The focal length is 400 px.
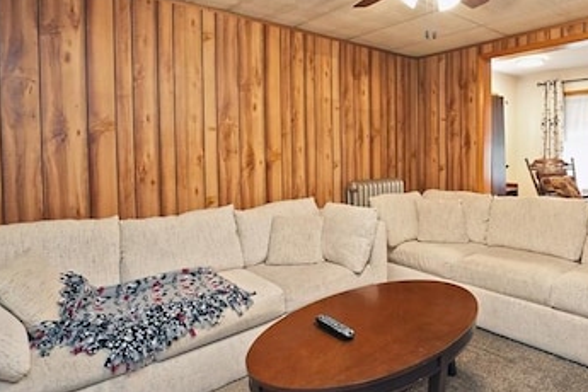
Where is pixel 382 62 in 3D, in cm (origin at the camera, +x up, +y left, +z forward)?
(156, -106, 440)

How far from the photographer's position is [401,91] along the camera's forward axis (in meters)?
4.62

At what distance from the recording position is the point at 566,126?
5.74 metres

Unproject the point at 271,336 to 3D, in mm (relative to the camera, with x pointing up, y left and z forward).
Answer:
(-593, 65, 1840)

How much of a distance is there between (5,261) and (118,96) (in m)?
1.24

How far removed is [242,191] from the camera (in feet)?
12.1

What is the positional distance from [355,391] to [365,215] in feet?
5.75

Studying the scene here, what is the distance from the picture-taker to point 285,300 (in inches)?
103

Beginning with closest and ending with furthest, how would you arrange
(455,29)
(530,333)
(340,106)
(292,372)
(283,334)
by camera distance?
(292,372) → (283,334) → (530,333) → (455,29) → (340,106)

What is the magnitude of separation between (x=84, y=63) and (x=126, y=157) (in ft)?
2.25

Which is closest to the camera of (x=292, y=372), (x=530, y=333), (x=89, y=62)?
(x=292, y=372)

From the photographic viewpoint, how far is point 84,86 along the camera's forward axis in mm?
2954

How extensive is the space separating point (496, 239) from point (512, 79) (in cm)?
447

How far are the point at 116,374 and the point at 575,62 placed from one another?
6.42 metres

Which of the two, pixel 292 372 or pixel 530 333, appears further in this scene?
pixel 530 333

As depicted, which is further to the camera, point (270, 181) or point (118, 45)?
point (270, 181)

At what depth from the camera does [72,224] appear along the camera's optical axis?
2.73 m

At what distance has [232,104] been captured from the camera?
353 centimetres

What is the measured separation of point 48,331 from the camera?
207cm

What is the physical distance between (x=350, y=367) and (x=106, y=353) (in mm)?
1150

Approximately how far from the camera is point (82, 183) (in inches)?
119

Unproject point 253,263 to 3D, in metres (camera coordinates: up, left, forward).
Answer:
(-0.49, 0.26, 3.20)
